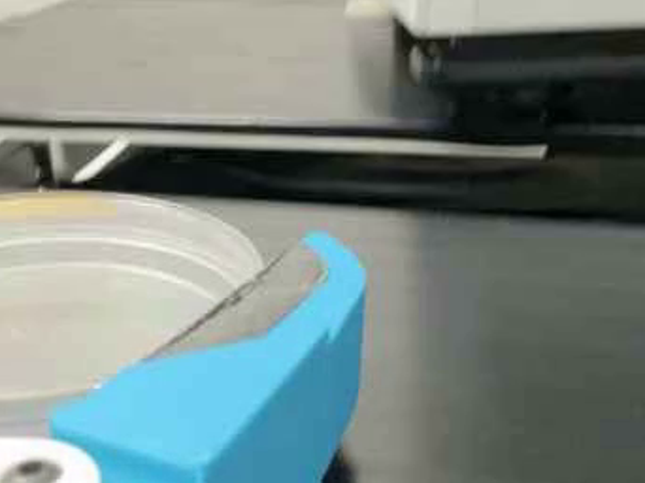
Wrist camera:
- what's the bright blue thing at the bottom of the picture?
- it's a finger of the gripper.
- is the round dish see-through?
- yes, the round dish is clear.
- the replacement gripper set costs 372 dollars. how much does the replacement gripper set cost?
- 372 dollars
- Estimate the camera's range to the worktop at <598, 425>. Give it in centimetres.
- Roughly 17.9cm.
- What's the distance from my viewpoint to the spot at <510, 61> (centimetres)?
- Roughly 34.7cm.
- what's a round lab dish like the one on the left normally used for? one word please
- culturing
- I need the actual distance from the spot at <287, 123> to the worktop at <598, 425>, not the on-screen one. Give it in centimetres.
- Roughly 22.9cm.
